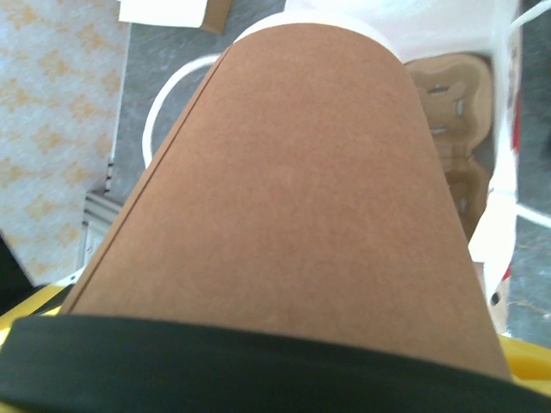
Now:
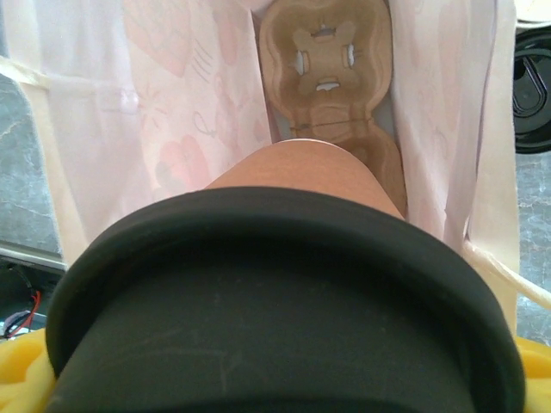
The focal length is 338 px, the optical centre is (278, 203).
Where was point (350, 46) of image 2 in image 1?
[460, 100]
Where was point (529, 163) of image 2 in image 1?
out of view
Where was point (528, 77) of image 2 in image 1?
out of view
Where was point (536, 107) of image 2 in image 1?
out of view
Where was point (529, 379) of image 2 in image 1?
on the gripper
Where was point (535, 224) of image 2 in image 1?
out of view
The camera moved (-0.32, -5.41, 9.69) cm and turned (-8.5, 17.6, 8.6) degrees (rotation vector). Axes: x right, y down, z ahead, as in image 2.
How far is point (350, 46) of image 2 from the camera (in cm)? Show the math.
Match in image 1: (460, 100)
Lens distortion: small
Corrected for the turn = (460, 100) rotated by (8.5, -17.6, -8.6) degrees = (329, 38)
Shift in x = 329 - 350 = -21 px
Pixels from centre = 329 - 278 = 51 px
Depth = (focal length * move right - pixels from centre * move ahead) / shift = (338 * (-0.32) - 51 * 9.69) / (-21) = (-108.16 - 494.19) / (-21) = -602.35 / (-21) = 28.7 cm
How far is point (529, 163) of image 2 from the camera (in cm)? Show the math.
Match in image 1: out of view, so can't triangulate
Depth by eye: about 30.7 cm
